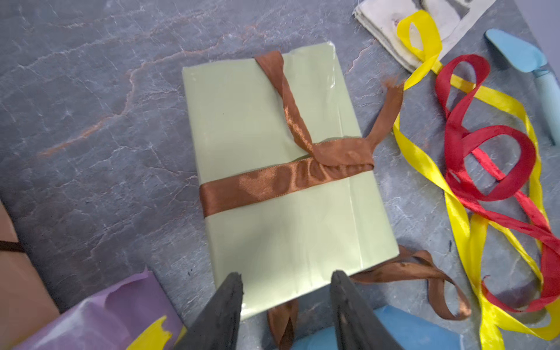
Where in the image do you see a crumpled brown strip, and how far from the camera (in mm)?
(409, 269), 206 mm

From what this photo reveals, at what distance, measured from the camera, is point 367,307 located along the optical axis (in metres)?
0.07

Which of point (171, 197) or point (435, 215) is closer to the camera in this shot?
point (171, 197)

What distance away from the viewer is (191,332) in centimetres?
6.0

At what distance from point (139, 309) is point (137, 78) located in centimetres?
19.9

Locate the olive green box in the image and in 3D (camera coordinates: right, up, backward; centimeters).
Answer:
(273, 121), at (-0.7, 3.7, -15.2)

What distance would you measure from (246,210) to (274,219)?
2.0cm

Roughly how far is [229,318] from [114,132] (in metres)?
0.20

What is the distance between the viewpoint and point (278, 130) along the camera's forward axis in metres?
0.15

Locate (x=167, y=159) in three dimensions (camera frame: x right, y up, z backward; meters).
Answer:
(-0.113, 0.012, -0.193)

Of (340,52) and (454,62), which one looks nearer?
(340,52)

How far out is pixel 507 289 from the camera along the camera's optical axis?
0.23 m

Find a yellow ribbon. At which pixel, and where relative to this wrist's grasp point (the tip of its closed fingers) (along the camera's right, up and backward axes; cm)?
[155, 330], offset (-7.1, -3.2, -1.4)

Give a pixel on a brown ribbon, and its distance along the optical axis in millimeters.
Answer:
(282, 182), 143 millimeters

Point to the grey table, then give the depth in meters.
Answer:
[91, 106], 0.191 meters

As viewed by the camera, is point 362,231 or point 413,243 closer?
point 362,231

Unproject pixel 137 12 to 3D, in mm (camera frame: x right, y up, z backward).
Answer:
(-160, 166, -217)

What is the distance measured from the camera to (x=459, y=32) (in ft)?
0.96

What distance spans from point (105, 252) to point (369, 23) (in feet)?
1.27

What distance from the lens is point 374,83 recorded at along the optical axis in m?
0.26

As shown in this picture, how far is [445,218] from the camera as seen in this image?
0.23 meters

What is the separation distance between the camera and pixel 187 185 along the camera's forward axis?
192 millimetres

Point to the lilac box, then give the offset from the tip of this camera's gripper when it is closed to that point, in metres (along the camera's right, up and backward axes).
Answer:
(106, 309), offset (-0.092, -0.016, -0.007)
